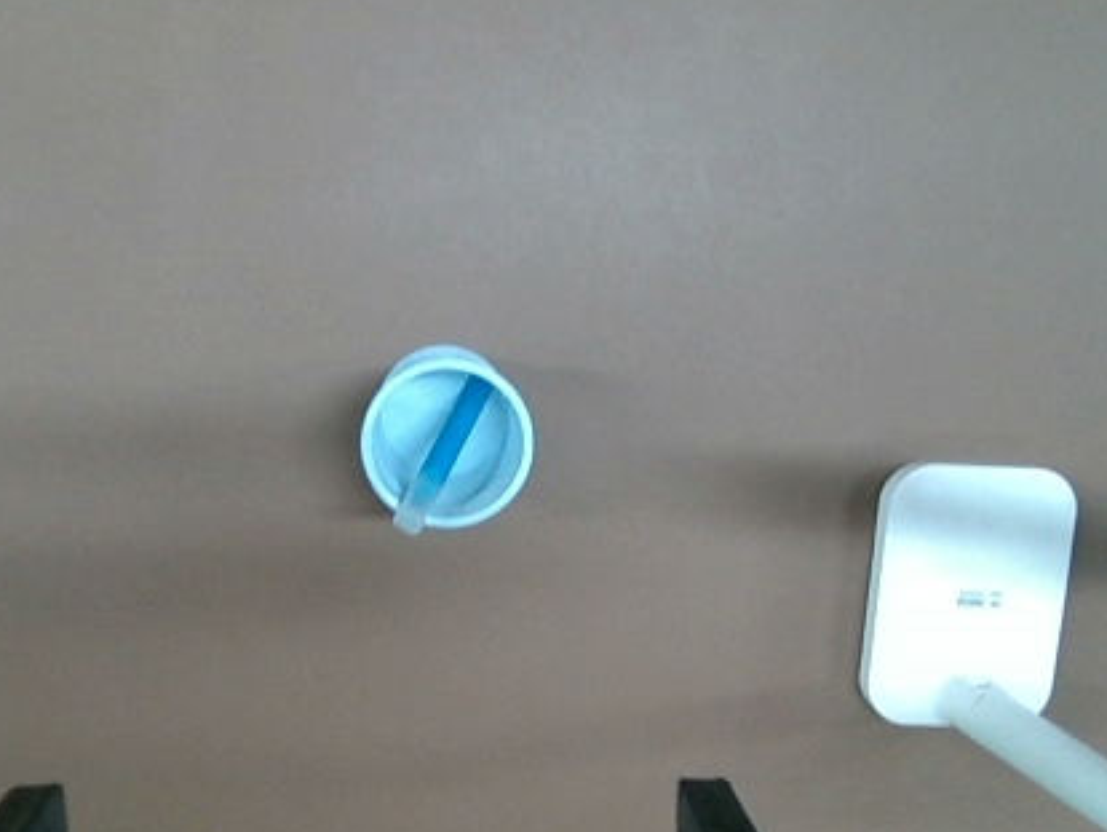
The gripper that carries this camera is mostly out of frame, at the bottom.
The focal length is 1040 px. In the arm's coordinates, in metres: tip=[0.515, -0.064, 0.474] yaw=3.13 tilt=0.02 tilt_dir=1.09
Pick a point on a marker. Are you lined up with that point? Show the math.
Marker: at (447, 445)
Spot straight below the gripper: (425, 414)
Offset right in the image ≈ 0.013 m
Offset up in the image ≈ -0.011 m
Image right, in the arm's axes = (cos(yaw), sin(yaw)) = (cos(3.13), sin(3.13)) = (-1.000, 0.012)
Image up, in the arm's axes = (-sin(yaw), cos(yaw)) = (-0.012, -1.000)
Move = offset right × image right + offset up × image up = 0.013 × (-1.000, 0.012) + (-0.011) × (-0.012, -1.000) = (-0.013, 0.011) m
New position = tip + move = (0.515, -0.064) + (-0.013, 0.011) = (0.502, -0.053) m
Distance to move = √((-0.013)² + 0.011²) = 0.017 m
Lined up (within 0.02 m)? 0.017 < 0.02, so yes
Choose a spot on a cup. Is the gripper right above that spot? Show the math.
Cup: at (490, 477)
Spot straight below the gripper: (425, 414)
Offset right in the image ≈ 0.038 m
Offset up in the image ≈ -0.032 m
Image right, in the arm's axes = (cos(yaw), sin(yaw)) = (cos(3.13), sin(3.13)) = (-1.000, 0.012)
Image up, in the arm's axes = (-sin(yaw), cos(yaw)) = (-0.012, -1.000)
Move = offset right × image right + offset up × image up = 0.038 × (-1.000, 0.012) + (-0.032) × (-0.012, -1.000) = (-0.038, 0.032) m
New position = tip + move = (0.515, -0.064) + (-0.038, 0.032) = (0.477, -0.032) m
Distance to move = √((-0.038)² + 0.032²) = 0.050 m
Lined up (within 0.02 m)? 0.050 ≥ 0.02, so no
